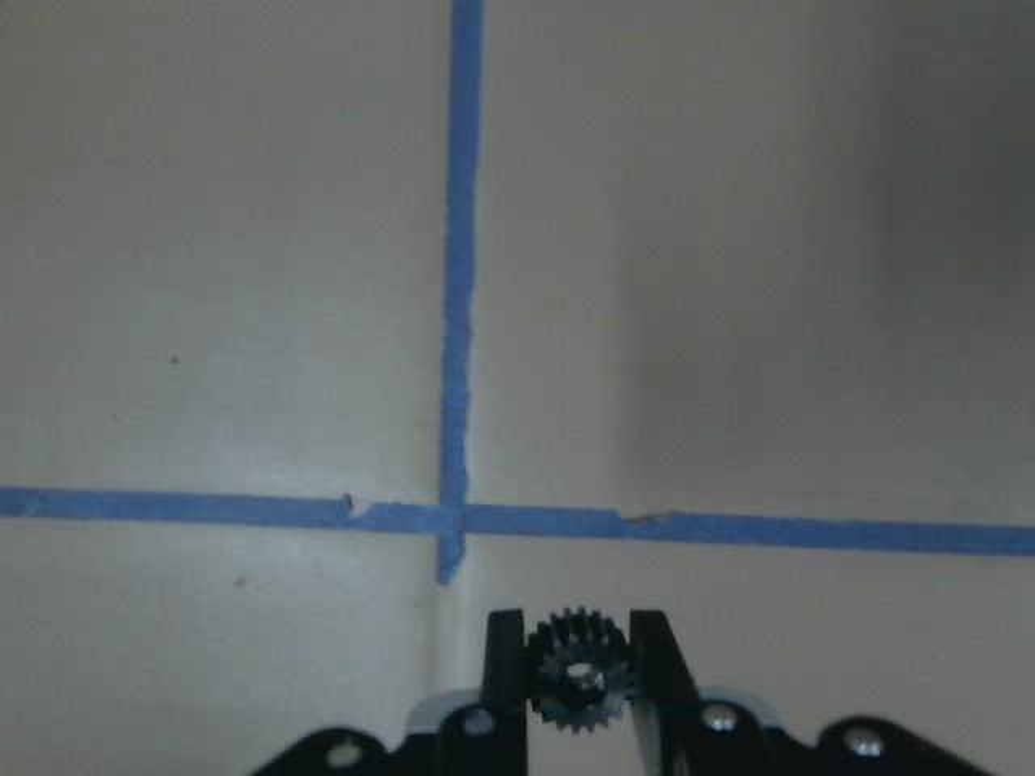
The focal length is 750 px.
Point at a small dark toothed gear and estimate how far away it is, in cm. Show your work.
Position in the image: (579, 655)
Opposite edges: (580, 608), (585, 727)
Size in the image = sqrt((585 - 580)^2 + (727 - 608)^2) = 119 px
Physical size ≈ 2.2 cm
Depth = focal length * physical size / size in the image = 750 * 2.2 / 119 = 13.9 cm
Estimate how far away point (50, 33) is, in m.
0.24
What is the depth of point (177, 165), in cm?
24.2
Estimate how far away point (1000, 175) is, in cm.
23.8
